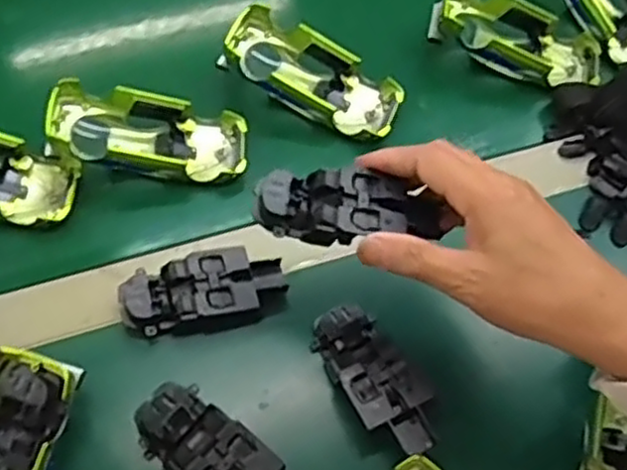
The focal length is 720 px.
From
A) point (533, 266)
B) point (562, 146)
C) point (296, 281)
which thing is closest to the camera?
point (533, 266)

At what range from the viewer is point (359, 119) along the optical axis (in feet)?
1.784

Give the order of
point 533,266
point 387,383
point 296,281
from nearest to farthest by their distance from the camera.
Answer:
1. point 533,266
2. point 387,383
3. point 296,281

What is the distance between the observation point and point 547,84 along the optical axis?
1.849ft

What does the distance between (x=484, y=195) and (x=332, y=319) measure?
0.446 feet

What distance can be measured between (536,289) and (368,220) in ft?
0.306

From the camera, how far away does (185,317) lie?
1.405ft

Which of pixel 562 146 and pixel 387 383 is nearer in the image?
pixel 387 383

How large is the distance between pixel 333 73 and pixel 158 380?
26.4 centimetres

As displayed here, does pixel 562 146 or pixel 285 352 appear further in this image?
pixel 562 146

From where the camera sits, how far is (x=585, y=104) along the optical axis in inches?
20.95

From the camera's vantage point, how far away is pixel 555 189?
0.530 metres

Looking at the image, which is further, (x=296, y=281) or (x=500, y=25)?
(x=500, y=25)

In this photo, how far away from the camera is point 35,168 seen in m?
0.493

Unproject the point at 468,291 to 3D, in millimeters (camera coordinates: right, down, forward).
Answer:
(75, 27, 350)

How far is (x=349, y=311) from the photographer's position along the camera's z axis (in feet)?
1.468

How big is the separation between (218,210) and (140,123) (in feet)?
0.274

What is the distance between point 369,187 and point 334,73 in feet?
0.584

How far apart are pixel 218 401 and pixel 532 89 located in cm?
34.2

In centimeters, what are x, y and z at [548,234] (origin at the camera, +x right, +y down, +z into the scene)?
(11.0, 0.0, 34.4)

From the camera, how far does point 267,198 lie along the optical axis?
39.5cm

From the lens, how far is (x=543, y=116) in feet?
1.872

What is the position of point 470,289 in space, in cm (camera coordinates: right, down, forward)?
(7.5, 2.6, 34.9)
